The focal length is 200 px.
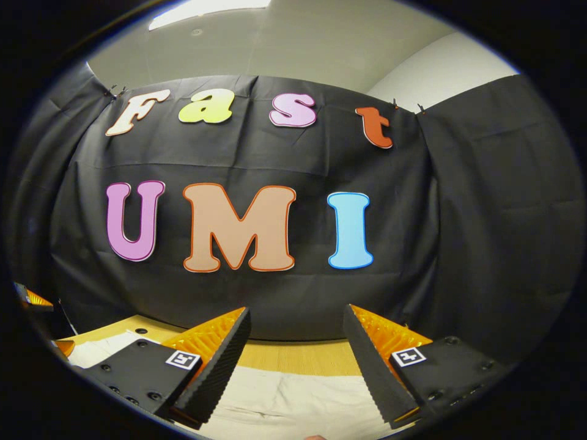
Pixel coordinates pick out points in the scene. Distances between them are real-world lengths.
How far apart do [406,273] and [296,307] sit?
479 millimetres

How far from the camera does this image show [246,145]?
2.270 feet

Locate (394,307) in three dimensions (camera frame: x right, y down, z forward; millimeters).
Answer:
(419, 408, 658)

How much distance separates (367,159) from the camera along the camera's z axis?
768 millimetres

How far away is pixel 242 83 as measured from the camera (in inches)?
31.13

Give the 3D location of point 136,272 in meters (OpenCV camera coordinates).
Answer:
(-0.589, 0.218, 0.528)

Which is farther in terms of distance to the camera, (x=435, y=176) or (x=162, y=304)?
(x=435, y=176)

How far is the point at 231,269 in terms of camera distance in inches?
24.45

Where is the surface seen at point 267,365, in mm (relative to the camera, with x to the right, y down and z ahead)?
(-82, 498, 434)

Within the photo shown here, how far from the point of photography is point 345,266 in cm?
64.6

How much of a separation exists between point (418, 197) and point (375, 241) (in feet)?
1.125

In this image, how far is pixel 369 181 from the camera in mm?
744

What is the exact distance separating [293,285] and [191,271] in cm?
35.5

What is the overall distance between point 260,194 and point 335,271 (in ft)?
1.299

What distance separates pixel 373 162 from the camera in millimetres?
773

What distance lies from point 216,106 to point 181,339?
3.206 ft

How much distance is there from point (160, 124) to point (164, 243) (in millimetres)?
607

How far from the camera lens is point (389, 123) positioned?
0.845 metres

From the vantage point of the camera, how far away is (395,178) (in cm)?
77.2
